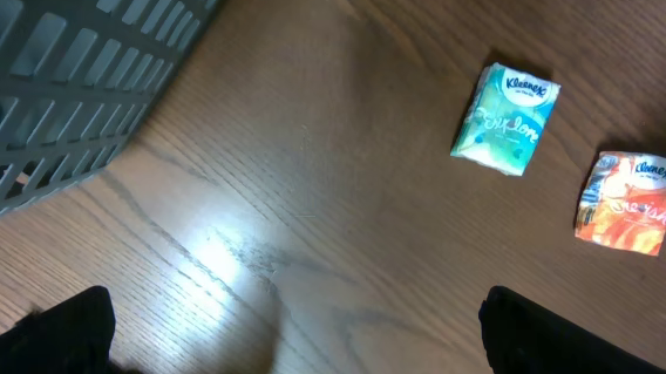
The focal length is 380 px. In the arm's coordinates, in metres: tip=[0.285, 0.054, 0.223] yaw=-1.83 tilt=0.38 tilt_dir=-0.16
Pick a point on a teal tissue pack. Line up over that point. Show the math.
Teal tissue pack: at (516, 97)
Spot straight below the gripper: (303, 193)
Offset right in the image ~ 0.157 m
Offset up in the image ~ 0.078 m
Image right, in the arm's axes = (cos(yaw), sin(yaw)) = (cos(-1.83), sin(-1.83)) = (-0.256, -0.967)
Image up, in the arm's axes = (-sin(yaw), cos(yaw)) = (0.967, -0.256)
Move = offset right * image right + offset up * image up = 0.157 * (-0.256, -0.967) + 0.078 * (0.967, -0.256) = (0.035, -0.172) m
Target = tip + move = (0.285, 0.054) + (0.035, -0.172) = (0.320, -0.118) m
Distance to move = sqrt(0.035**2 + (-0.172)**2) = 0.176 m
Lined up to begin with (within 0.02 m)? 0.176 >= 0.02, so no
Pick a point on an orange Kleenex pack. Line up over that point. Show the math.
Orange Kleenex pack: at (620, 223)
Spot straight below the gripper: (303, 193)
Offset right in the image ~ 0.243 m
Offset up in the image ~ -0.015 m
Image right, in the arm's axes = (cos(yaw), sin(yaw)) = (cos(-1.83), sin(-1.83)) = (-0.256, -0.967)
Image up, in the arm's axes = (-sin(yaw), cos(yaw)) = (0.967, -0.256)
Move = offset right * image right + offset up * image up = 0.243 * (-0.256, -0.967) + (-0.015) * (0.967, -0.256) = (-0.077, -0.231) m
Target = tip + move = (0.285, 0.054) + (-0.077, -0.231) = (0.208, -0.177) m
Distance to move = sqrt((-0.077)**2 + (-0.231)**2) = 0.243 m
Lined up to begin with (within 0.02 m)? 0.243 >= 0.02, so no
